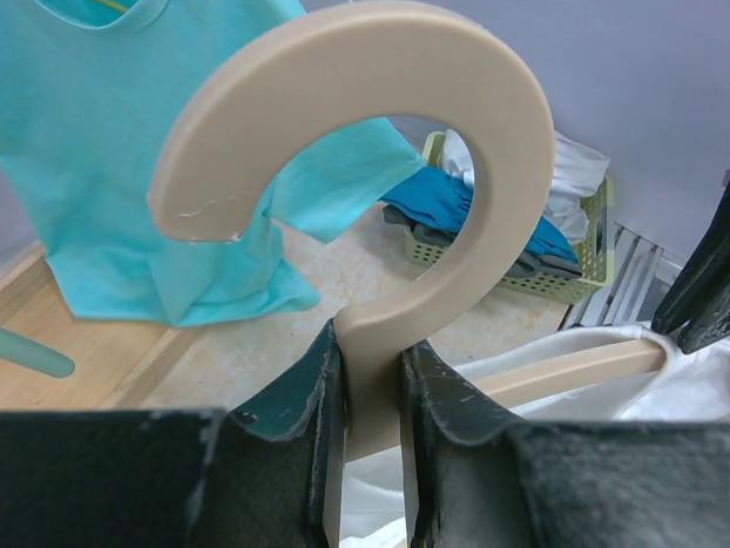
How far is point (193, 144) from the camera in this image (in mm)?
76

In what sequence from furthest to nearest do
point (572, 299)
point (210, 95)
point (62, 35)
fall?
point (572, 299) → point (62, 35) → point (210, 95)

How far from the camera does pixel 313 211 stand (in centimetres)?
42.3

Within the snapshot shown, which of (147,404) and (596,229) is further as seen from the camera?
(596,229)

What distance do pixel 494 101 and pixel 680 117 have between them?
2.218ft

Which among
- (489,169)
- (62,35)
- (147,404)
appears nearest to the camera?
(489,169)

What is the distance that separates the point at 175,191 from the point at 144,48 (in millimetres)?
338

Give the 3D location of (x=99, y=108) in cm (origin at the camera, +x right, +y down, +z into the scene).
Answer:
(-25.1, -15.6, 43.3)

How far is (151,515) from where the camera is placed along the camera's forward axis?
0.030m

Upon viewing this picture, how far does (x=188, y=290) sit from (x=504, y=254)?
0.492 m

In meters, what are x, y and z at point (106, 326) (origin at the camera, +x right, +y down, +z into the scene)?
(-0.348, 0.071, 0.618)

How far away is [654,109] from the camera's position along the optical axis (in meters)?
0.610

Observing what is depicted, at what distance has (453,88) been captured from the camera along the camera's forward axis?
0.264 feet

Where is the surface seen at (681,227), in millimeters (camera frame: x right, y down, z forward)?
(506, -75, 718)

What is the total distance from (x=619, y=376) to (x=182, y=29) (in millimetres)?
343

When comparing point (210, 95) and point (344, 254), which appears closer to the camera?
point (210, 95)

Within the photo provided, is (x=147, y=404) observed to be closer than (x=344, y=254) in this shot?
Yes

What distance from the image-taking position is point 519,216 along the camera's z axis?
0.342 feet

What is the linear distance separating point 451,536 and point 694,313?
156mm

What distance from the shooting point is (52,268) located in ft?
1.989

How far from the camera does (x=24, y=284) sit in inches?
24.00

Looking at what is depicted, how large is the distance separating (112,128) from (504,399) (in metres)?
0.459

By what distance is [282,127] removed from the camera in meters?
0.077
